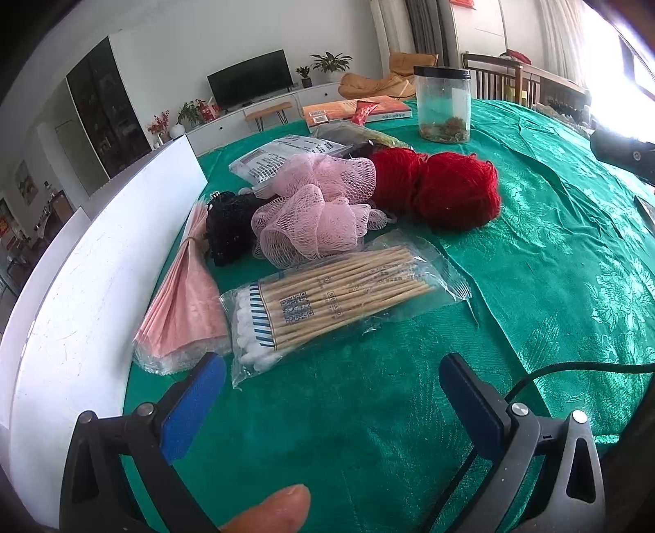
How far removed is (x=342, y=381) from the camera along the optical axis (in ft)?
0.415

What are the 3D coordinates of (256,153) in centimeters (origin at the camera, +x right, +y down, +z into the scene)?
(-7.9, -13.6, 23.5)

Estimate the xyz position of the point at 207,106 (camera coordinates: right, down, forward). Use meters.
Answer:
(-1.355, -1.914, 2.029)

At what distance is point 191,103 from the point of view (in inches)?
77.91

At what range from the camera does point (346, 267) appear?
14.9 centimetres

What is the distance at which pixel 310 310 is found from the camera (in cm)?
13.0

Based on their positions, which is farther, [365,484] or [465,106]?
[465,106]

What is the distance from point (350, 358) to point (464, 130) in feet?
1.160

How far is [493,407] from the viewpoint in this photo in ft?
0.204

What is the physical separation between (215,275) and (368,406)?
0.533ft

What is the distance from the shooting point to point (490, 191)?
0.145m

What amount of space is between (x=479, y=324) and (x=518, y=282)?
0.164 feet

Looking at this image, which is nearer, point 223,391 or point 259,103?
point 223,391

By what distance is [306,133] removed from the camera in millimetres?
427

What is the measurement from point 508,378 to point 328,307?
0.354 ft

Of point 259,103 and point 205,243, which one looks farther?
point 259,103

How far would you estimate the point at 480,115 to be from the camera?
1.299 ft

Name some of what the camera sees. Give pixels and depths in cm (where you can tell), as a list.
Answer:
- pink mesh bath pouf [315, 205]
- white box [82, 295]
- pink folded packet [184, 304]: 16.1 cm
- green tablecloth [512, 267]: 14.9 cm
